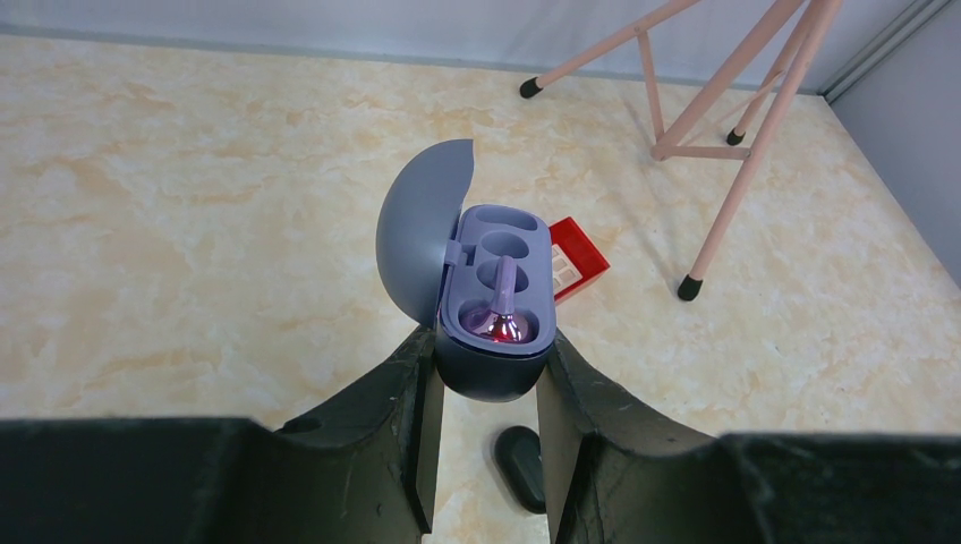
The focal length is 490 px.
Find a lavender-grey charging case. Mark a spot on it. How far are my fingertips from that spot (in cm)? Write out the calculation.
Where the fingertips would meet: pixel (488, 335), depth: about 14.9 cm
Lavender-grey charging case: pixel (442, 248), depth: about 11.4 cm
Ahead = object depth - fingertip depth = 11.4 - 14.9 = -3.5 cm
Right of the fingertips: about -1.1 cm
Down from the fingertips: about -2.5 cm
Straight-line distance = sqrt(ahead^2 + right^2 + down^2) = sqrt((-3.5)^2 + (-1.1)^2 + (-2.5)^2) = 4.4 cm
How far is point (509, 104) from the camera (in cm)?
58.5
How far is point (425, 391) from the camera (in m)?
0.091
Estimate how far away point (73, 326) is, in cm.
34.4
